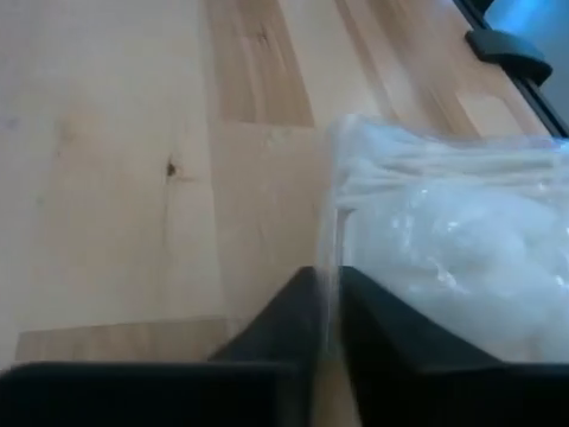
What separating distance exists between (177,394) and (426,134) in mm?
162

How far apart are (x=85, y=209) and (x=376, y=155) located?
0.099 metres

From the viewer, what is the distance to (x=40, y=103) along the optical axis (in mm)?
124

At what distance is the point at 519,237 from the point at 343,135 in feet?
0.240

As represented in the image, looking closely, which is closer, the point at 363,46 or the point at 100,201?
the point at 100,201

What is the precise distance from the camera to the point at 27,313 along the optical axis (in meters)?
0.089

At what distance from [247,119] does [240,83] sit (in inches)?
0.79

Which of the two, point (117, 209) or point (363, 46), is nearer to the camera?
point (117, 209)

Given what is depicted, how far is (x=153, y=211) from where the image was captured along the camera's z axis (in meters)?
0.113

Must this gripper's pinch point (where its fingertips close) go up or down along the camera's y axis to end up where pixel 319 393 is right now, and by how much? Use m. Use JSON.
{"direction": "down", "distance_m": 0.025}

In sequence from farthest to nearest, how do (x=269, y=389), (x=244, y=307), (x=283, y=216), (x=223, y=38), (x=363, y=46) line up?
(x=363, y=46) → (x=223, y=38) → (x=283, y=216) → (x=244, y=307) → (x=269, y=389)

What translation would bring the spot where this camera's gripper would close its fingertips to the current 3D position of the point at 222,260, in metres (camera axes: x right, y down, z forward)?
(-0.032, -0.007, 0.001)

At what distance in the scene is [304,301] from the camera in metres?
0.081

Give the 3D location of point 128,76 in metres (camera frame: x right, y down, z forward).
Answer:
(-0.056, -0.050, 0.141)

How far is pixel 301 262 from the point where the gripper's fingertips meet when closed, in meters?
0.013

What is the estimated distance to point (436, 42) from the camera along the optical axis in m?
0.226

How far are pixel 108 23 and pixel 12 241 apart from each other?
0.100 m

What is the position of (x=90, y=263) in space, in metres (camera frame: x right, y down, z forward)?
(-0.050, 0.013, 0.100)

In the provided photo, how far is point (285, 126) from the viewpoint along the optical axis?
0.486 feet

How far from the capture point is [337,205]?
0.428ft

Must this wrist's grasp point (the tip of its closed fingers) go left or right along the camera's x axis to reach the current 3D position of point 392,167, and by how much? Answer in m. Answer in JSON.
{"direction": "right", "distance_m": 0.026}

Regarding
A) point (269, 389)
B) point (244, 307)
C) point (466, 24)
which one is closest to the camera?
point (269, 389)

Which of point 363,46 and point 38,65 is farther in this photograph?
point 363,46

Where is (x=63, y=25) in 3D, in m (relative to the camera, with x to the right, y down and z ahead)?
(-0.083, -0.071, 0.146)

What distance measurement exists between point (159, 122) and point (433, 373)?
0.115 m

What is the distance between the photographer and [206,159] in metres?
0.129

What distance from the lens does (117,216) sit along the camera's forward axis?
10.9 cm
